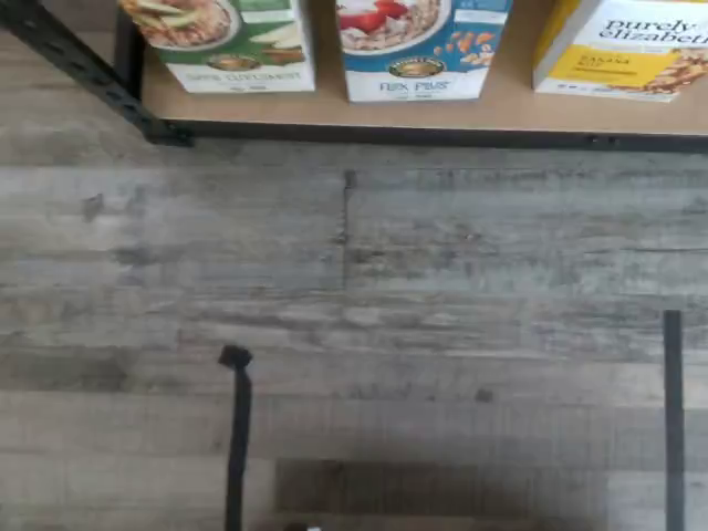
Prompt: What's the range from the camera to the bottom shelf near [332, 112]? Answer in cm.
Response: 66.2 centimeters

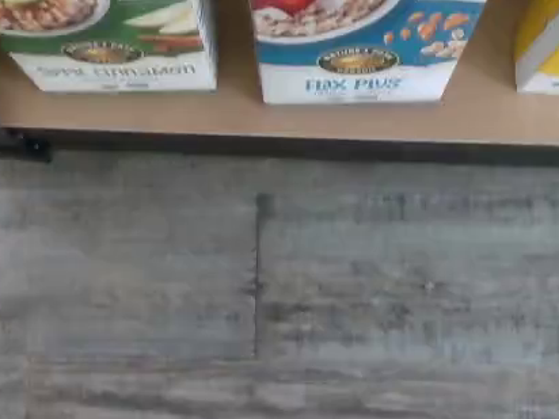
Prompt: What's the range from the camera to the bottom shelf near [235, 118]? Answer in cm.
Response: 59.3 centimeters

